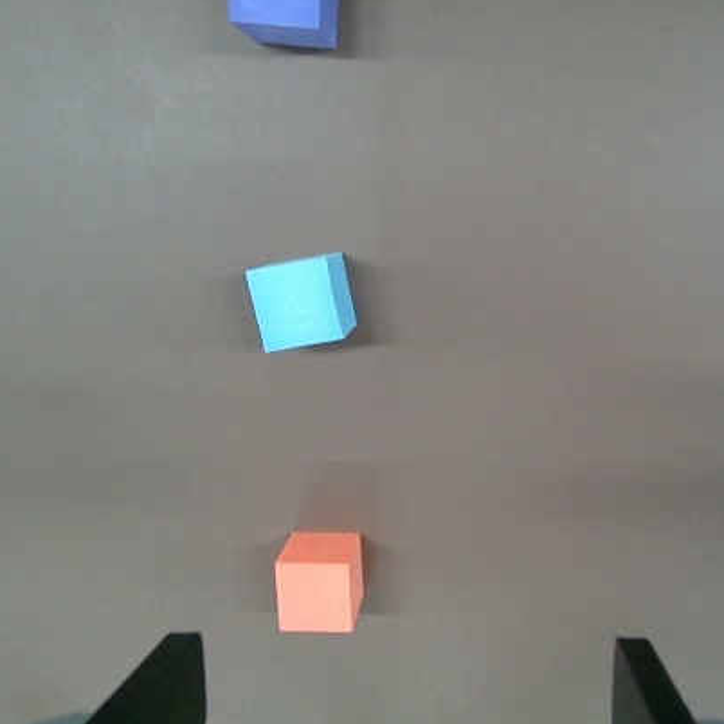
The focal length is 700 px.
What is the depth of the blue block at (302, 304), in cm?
49.4
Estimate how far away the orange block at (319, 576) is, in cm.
57.9
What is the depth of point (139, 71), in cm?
51.9
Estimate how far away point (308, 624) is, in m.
0.572
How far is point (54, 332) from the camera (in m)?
0.571
